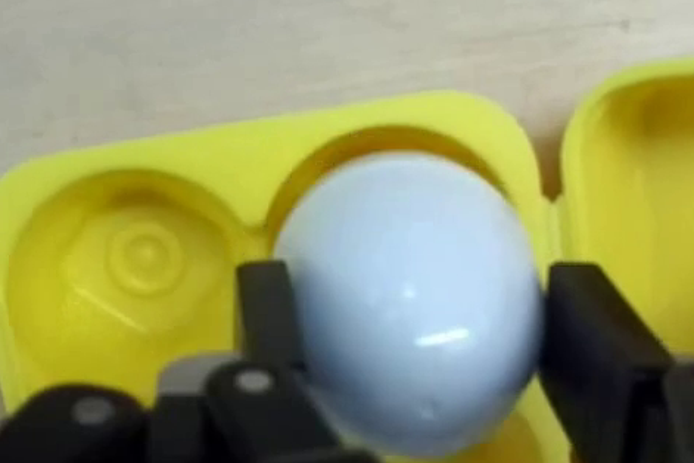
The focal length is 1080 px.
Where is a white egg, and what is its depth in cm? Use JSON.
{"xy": [407, 254], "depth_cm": 16.6}
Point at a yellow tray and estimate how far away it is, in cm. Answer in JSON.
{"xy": [120, 224], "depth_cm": 21.7}
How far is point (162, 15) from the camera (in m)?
0.212
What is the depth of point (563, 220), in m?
0.201
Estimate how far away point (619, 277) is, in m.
0.209
